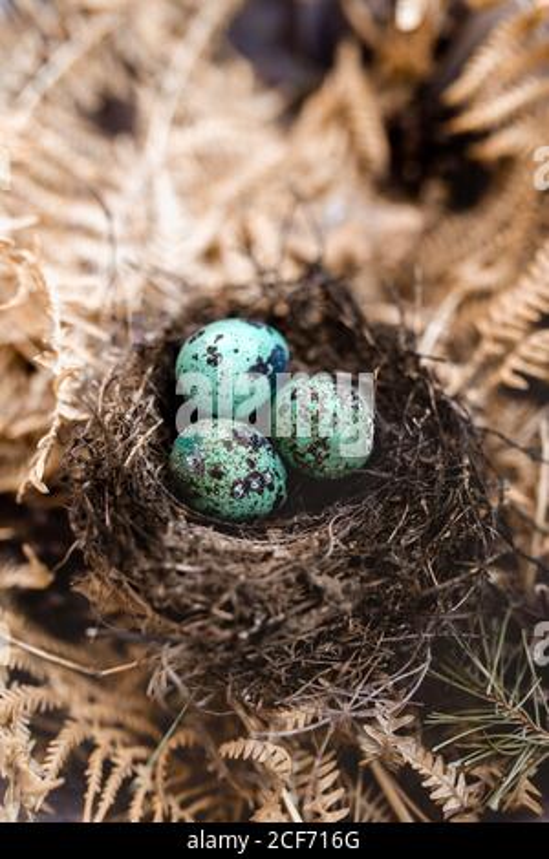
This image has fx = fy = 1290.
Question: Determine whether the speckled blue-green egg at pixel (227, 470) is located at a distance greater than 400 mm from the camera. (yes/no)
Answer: No

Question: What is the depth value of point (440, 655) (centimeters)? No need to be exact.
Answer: Looks like 31 cm.

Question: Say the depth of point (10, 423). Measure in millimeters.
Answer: Depth: 338 mm.

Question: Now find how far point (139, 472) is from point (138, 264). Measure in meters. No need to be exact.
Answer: About 0.08 m.

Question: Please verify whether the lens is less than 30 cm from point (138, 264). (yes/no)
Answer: No

